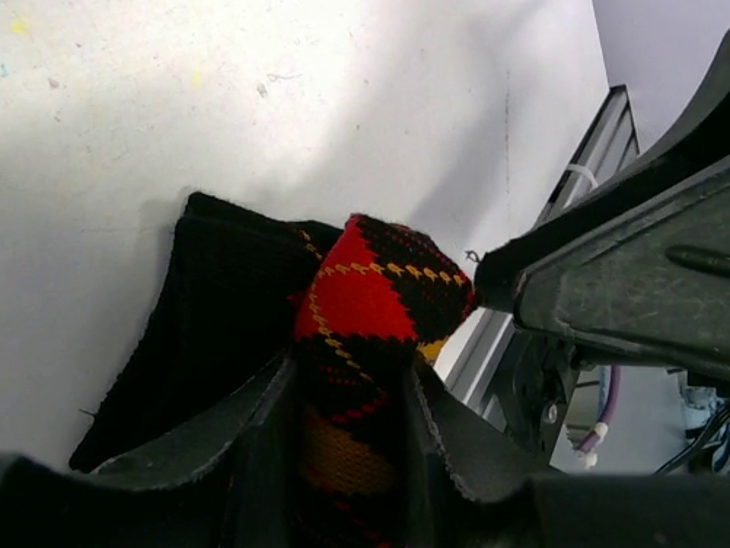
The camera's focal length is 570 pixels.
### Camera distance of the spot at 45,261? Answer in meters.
0.11 metres

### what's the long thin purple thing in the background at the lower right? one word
cable

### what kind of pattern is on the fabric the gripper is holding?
it has a diamond argyle-style pattern in red, black and yellow.

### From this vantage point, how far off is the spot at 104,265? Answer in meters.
0.12 metres

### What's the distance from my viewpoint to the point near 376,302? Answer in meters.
0.13 metres

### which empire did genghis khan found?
the mongol empire

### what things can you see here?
patterned knit fabric, gripper fingers, white table, metal rail, cables

